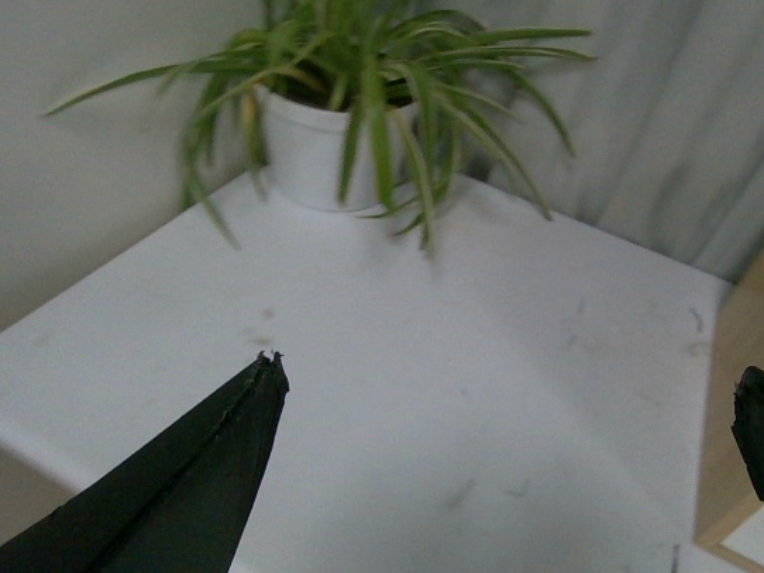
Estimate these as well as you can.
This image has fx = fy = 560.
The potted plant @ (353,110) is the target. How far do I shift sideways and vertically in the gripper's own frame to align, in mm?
left 87 mm, down 65 mm
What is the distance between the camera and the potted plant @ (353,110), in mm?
454 mm
